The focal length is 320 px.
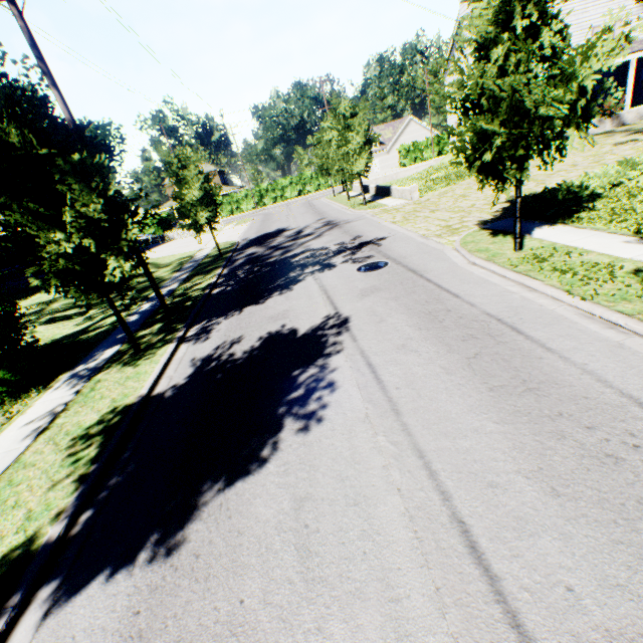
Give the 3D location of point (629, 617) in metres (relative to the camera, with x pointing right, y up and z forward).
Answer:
(2.27, -2.18, 2.37)

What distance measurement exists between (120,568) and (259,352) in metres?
4.53

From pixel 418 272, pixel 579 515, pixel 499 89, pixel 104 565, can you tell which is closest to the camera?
pixel 579 515

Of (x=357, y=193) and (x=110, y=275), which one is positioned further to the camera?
(x=357, y=193)

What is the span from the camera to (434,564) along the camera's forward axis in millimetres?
2973

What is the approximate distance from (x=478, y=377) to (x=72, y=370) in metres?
10.6

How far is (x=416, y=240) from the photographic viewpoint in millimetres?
12625

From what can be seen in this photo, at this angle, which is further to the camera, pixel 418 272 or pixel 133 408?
pixel 418 272

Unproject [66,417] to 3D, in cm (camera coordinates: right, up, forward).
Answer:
(-551, -207, 695)

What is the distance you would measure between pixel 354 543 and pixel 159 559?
89.7 inches

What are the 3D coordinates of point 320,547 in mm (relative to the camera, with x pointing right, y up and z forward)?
(-5, -2355, 3357)

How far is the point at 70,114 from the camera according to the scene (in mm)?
8961

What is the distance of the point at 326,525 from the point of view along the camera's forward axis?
139 inches

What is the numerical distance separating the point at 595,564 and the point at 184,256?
27.0 meters

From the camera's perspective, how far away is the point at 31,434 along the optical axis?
6695 millimetres

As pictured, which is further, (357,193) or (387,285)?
(357,193)

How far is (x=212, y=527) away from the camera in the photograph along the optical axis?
12.7 feet

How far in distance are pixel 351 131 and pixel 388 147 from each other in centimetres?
4471

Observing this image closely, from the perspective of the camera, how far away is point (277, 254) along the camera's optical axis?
17.0m

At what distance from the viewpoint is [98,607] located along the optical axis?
134 inches

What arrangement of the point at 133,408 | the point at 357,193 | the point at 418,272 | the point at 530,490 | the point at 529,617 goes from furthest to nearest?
the point at 357,193 > the point at 418,272 > the point at 133,408 > the point at 530,490 > the point at 529,617

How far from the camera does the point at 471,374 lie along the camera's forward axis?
201 inches

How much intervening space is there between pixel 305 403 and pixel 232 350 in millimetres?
3336
